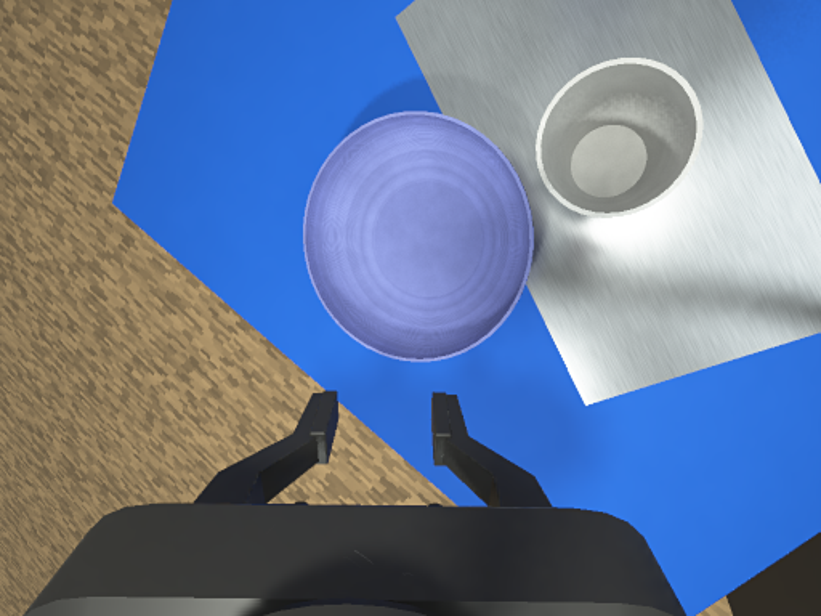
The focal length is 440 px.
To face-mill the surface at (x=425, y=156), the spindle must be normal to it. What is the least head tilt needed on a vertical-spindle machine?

about 28 deg

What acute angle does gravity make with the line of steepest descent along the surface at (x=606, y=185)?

about 90 deg

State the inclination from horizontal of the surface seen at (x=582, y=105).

about 83 deg

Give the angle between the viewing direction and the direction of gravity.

about 25 deg

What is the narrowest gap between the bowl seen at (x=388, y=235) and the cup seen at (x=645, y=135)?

about 0.025 meters

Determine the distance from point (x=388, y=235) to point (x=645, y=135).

about 0.235 meters

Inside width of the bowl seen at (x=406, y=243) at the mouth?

about 0.210 meters

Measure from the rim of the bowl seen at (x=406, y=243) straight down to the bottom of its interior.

about 0.049 meters

